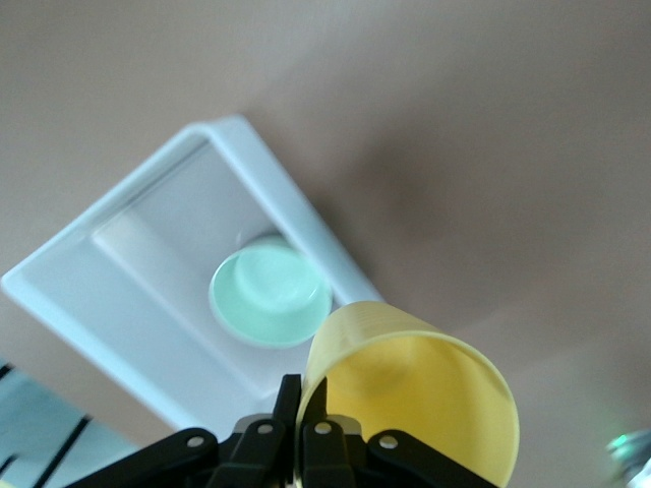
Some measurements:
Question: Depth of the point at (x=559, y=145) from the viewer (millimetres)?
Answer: That's 355 mm.

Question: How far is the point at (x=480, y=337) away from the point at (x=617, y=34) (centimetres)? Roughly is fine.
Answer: Just about 32 cm.

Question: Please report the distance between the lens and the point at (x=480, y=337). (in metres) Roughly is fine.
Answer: About 0.47 m from the camera.

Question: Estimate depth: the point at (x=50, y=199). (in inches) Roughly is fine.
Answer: It's 16 in away.

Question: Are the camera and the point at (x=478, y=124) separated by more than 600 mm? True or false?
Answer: False

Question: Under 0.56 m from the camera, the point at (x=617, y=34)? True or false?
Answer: True

